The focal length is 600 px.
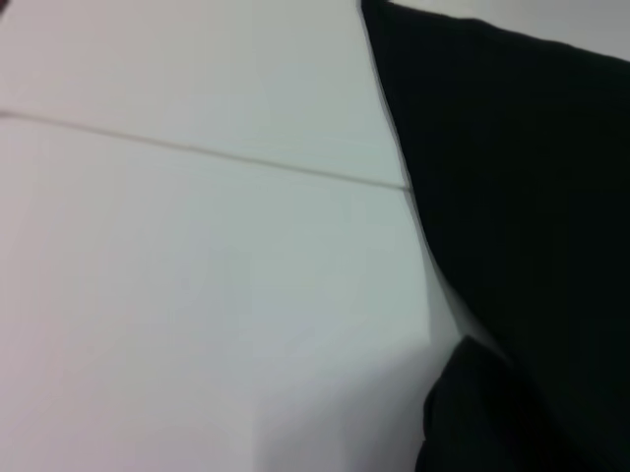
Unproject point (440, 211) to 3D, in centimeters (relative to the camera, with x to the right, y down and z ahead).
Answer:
(7.8, -1.6, 35.4)

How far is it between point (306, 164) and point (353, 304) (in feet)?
0.34

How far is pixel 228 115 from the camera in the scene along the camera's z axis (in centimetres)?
36.6

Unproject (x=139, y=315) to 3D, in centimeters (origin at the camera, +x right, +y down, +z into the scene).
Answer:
(-6.9, 3.1, 24.6)

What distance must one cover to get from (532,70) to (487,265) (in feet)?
0.88

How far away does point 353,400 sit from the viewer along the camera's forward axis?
0.807ft

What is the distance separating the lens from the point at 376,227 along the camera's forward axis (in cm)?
32.9

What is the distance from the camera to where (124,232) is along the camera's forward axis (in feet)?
0.91

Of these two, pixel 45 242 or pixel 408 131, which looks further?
pixel 408 131

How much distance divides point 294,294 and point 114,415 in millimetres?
96

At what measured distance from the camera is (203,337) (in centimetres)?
24.7

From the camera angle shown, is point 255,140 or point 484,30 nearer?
point 255,140

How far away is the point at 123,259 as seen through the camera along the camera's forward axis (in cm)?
26.5

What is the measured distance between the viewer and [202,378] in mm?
234

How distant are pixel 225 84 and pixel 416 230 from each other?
0.518 feet

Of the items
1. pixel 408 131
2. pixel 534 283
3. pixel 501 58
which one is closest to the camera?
pixel 534 283

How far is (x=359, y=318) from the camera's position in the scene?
0.915 feet

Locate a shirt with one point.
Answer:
[531, 247]
